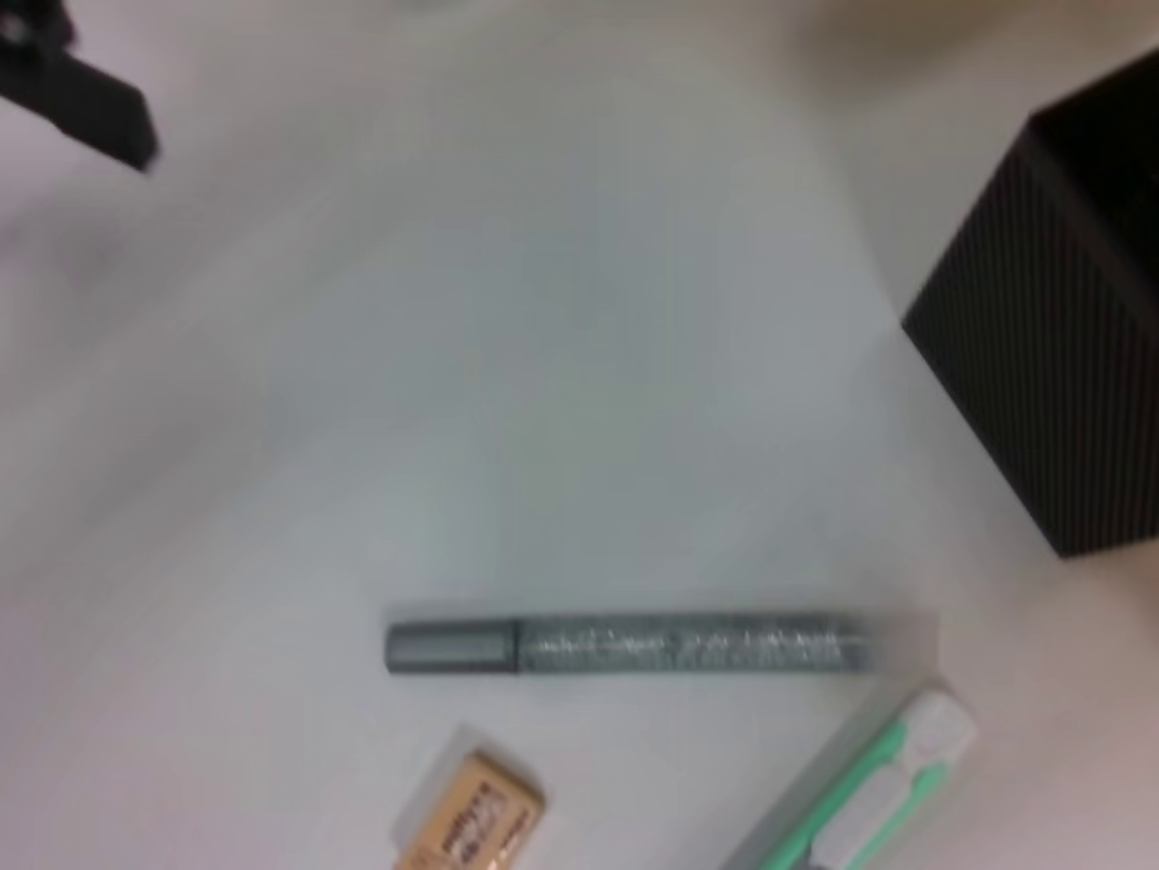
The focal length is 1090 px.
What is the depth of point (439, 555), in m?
0.279
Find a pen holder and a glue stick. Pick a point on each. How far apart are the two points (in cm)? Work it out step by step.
Pen holder: at (1069, 381), depth ~ 21.0 cm
Glue stick: at (636, 646), depth ~ 26.1 cm
Offset in the image plane ~ 10.0 cm
Depth offset = 26.1 - 21.0 = 5.1 cm
Straight-line distance = sqrt(offset in the image plane**2 + depth offset**2) = sqrt(10.0**2 + 5.1**2) = 11.2 cm
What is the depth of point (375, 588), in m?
0.279
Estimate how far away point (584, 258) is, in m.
0.291
